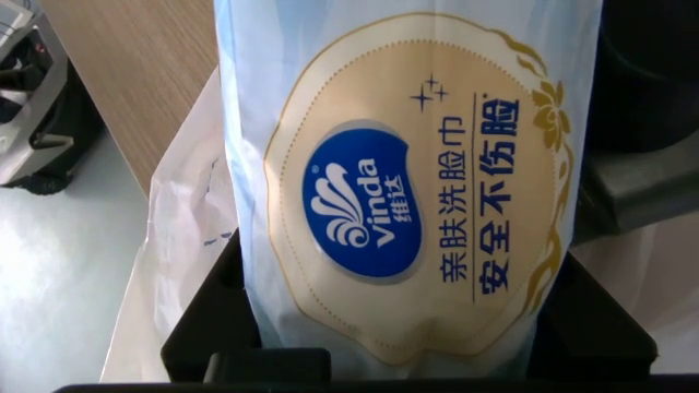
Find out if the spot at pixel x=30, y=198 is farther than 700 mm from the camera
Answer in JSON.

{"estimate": true}

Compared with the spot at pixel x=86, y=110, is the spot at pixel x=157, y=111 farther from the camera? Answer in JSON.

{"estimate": false}

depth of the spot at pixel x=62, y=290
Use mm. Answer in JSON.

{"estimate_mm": 1233}

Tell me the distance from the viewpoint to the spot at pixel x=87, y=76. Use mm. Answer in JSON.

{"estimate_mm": 348}

